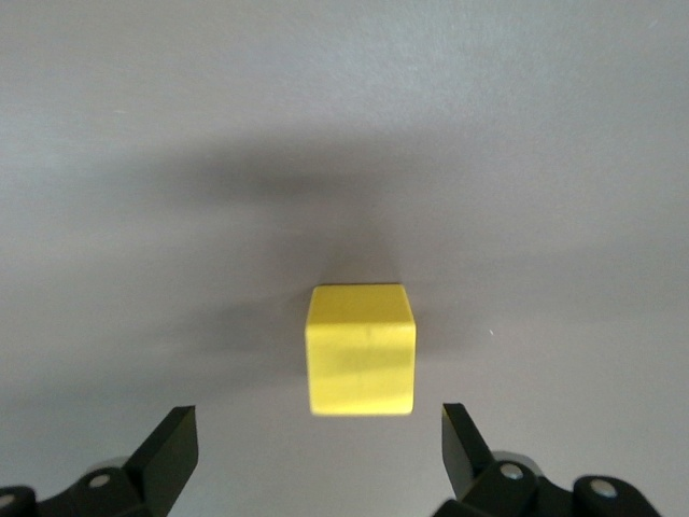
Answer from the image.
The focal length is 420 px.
Input: What margin of depth does the surface at (226,189) have over the block near (360,348)?
Output: 2.9 centimetres
Input: The surface at (53,17) is how far from the camera?
Output: 19.5 centimetres
Input: The surface at (157,419) is how far from the camera?
Output: 26.9 centimetres
Input: what is distance of the surface at (99,463) to the camera
Output: 28.1 centimetres
Input: Please give distance of the block near (360,348) from the surface at (178,399).
Output: 14.3 centimetres
Input: What's the distance between the surface at (78,263) and the surface at (8,221)?
Output: 4.2 centimetres
